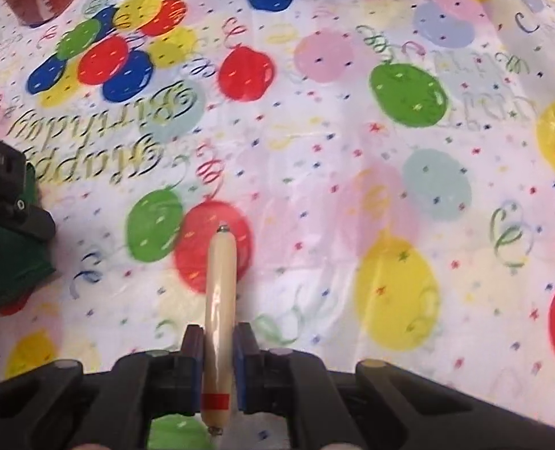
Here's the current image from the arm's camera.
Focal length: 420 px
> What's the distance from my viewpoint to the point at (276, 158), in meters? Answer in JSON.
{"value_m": 0.224}
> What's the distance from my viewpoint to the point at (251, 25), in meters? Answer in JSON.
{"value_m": 0.276}
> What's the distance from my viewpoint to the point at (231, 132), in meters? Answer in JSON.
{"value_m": 0.236}
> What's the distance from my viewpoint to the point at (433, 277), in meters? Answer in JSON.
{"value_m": 0.183}
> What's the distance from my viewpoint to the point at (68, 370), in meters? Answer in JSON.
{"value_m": 0.080}
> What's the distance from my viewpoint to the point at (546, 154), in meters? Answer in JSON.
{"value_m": 0.199}
